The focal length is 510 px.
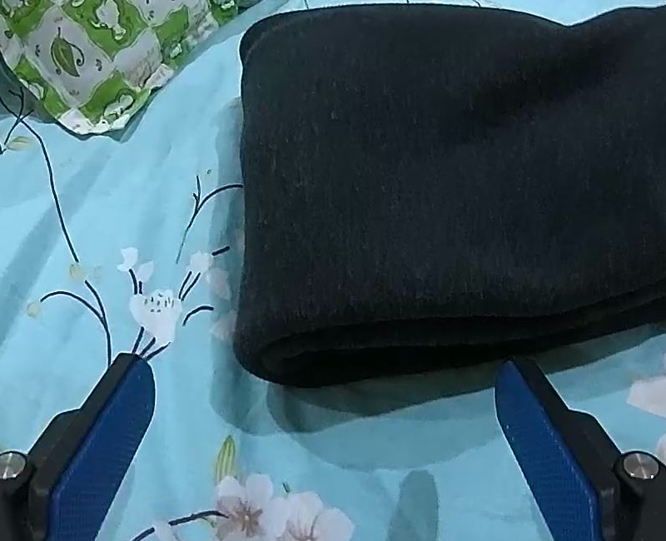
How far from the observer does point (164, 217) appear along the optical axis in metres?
0.217

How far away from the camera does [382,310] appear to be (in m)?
0.133

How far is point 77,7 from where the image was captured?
0.243 metres

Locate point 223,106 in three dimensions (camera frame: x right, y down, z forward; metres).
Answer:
(-0.061, -0.090, 0.268)

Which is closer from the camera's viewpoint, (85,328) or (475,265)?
(475,265)

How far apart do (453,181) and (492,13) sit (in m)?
0.087

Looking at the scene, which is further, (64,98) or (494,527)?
(64,98)

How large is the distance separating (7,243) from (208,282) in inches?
3.98

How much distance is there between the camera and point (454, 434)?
0.516 feet

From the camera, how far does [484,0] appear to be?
1.177ft

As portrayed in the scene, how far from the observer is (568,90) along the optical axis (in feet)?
0.576

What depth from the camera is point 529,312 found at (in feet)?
0.489

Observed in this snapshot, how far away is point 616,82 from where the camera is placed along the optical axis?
172 millimetres

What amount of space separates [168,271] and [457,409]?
12.1 cm

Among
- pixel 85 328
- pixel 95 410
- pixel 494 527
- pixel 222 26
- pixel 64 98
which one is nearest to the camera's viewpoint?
pixel 95 410

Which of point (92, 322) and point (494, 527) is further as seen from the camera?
point (92, 322)

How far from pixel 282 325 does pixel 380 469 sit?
0.057 m

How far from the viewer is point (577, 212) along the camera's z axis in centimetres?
15.6

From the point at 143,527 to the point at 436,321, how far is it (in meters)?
0.108

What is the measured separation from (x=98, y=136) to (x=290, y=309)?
0.620 feet

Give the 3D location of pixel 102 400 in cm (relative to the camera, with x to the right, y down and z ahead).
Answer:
(-4.6, 2.7, 9.4)

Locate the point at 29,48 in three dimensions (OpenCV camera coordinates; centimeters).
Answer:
(-18.1, -12.7, 24.4)

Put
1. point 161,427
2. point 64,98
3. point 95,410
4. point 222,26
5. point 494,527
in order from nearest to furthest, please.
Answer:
point 95,410 → point 494,527 → point 161,427 → point 64,98 → point 222,26
